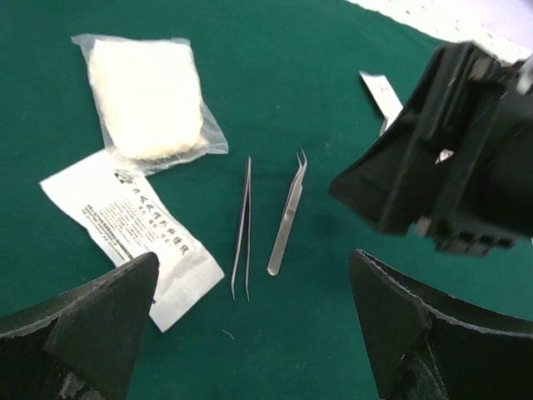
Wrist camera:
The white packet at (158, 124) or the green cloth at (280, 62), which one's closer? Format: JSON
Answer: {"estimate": "white packet"}
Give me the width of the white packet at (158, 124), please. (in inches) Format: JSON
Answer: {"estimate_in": 3.4}
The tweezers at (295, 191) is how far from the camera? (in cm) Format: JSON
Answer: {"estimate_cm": 29.4}
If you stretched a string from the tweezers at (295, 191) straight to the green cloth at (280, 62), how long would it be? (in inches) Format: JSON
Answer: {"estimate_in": 6.0}
